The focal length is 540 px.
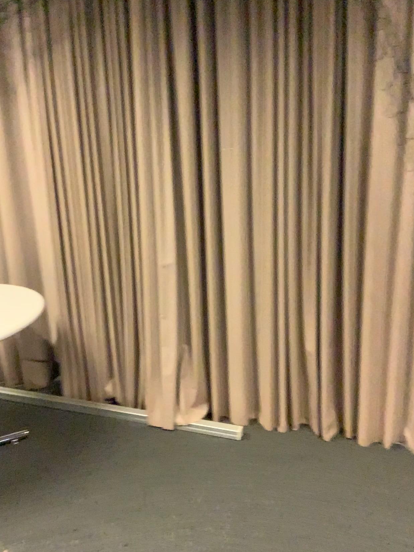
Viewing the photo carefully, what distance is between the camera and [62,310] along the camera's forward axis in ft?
9.57

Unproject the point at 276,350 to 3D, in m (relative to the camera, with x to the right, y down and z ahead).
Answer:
(0.35, 0.37, 2.68)

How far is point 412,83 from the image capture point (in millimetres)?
2086

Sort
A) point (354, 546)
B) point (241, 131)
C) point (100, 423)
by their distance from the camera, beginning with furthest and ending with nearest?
1. point (100, 423)
2. point (241, 131)
3. point (354, 546)

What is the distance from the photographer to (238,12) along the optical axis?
7.28 feet

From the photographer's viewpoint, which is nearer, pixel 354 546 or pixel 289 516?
pixel 354 546

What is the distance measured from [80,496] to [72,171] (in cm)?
150

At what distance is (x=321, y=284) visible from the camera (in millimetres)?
2499

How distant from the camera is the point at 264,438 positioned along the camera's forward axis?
2656mm

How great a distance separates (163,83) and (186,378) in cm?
144

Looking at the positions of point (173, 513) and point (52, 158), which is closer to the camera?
point (173, 513)

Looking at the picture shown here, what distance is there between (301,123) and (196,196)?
1.90 feet

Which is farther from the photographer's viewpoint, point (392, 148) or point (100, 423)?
point (100, 423)

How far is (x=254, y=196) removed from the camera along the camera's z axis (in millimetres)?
2454

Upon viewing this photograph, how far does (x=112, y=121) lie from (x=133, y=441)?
61.1 inches

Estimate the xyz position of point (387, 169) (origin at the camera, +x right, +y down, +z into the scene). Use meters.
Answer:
(0.74, -0.44, 2.18)

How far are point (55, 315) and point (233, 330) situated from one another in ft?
3.36

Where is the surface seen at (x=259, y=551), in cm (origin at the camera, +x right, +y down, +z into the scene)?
(19, 99, 196)

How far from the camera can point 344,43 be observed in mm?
2130

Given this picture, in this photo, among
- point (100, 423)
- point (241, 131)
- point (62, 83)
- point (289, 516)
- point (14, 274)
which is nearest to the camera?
point (289, 516)

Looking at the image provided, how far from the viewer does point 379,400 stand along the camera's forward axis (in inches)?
98.6

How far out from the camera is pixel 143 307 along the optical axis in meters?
2.67

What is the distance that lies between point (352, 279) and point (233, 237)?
58 cm
